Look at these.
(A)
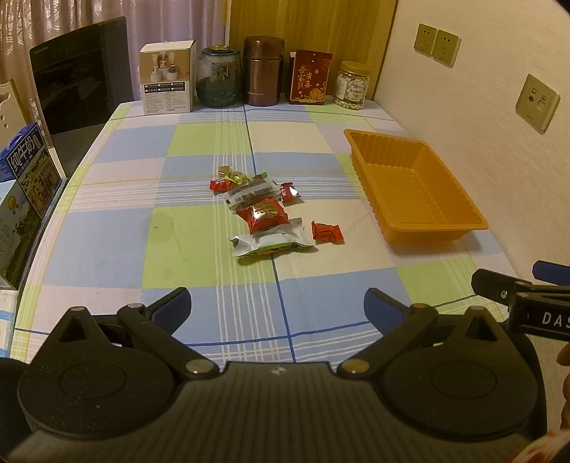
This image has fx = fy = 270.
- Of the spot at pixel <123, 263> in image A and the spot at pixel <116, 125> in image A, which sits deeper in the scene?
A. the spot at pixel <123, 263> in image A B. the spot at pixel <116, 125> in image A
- B. the spot at pixel <116, 125> in image A
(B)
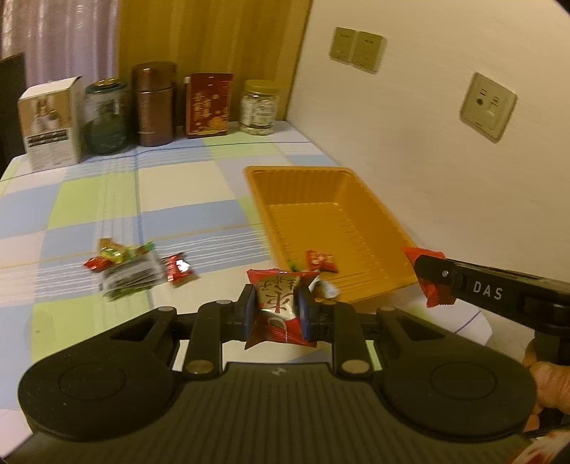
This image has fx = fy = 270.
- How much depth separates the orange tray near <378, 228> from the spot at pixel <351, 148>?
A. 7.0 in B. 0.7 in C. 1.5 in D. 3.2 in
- A. 7.0 in
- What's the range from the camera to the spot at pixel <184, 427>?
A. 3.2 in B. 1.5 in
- B. 1.5 in
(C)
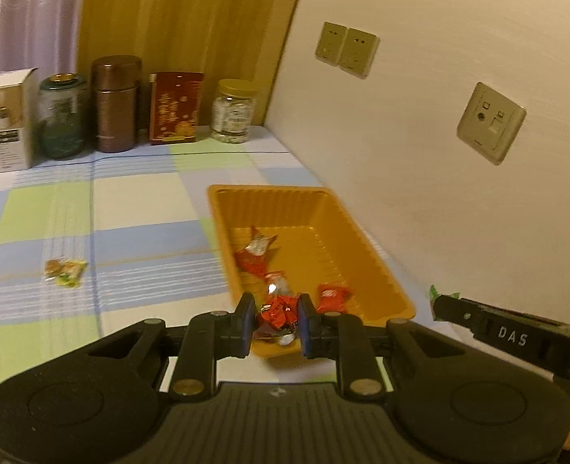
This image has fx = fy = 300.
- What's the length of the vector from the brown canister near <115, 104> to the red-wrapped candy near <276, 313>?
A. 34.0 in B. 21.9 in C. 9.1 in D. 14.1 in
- B. 21.9 in
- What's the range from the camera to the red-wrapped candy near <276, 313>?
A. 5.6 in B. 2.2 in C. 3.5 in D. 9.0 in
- A. 5.6 in
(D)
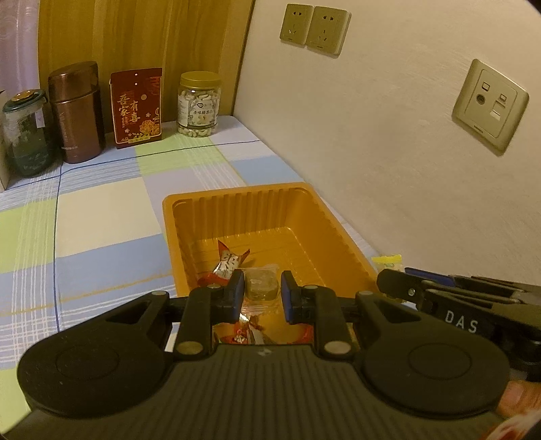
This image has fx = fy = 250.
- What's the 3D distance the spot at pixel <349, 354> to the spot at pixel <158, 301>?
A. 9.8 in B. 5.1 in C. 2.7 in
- C. 2.7 in
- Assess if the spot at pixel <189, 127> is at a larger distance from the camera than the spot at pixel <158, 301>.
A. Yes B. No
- A. Yes
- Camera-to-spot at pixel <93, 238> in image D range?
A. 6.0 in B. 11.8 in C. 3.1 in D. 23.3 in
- B. 11.8 in
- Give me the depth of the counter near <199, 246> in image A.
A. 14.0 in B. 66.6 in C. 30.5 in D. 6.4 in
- A. 14.0 in
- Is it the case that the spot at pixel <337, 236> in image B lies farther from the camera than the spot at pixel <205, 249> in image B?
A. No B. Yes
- B. Yes
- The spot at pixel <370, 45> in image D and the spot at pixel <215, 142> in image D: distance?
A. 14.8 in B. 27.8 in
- A. 14.8 in
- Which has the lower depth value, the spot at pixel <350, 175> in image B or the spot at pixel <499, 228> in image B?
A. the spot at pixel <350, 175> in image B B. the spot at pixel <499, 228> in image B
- B. the spot at pixel <499, 228> in image B
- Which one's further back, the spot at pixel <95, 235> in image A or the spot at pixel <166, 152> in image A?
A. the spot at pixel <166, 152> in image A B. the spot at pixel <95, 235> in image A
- A. the spot at pixel <166, 152> in image A
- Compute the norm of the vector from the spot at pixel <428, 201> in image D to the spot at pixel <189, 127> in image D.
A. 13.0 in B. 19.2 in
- B. 19.2 in
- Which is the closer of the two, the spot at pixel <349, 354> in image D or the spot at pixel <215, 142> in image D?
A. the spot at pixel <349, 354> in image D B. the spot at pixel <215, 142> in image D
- A. the spot at pixel <349, 354> in image D
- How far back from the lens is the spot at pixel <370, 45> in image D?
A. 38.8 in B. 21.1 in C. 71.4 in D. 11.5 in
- D. 11.5 in
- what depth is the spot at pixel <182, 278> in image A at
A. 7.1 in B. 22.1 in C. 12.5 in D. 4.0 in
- C. 12.5 in
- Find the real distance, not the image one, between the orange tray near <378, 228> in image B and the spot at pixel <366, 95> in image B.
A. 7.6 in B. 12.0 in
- B. 12.0 in
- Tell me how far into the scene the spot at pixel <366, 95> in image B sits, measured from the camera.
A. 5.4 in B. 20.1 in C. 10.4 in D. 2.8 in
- B. 20.1 in
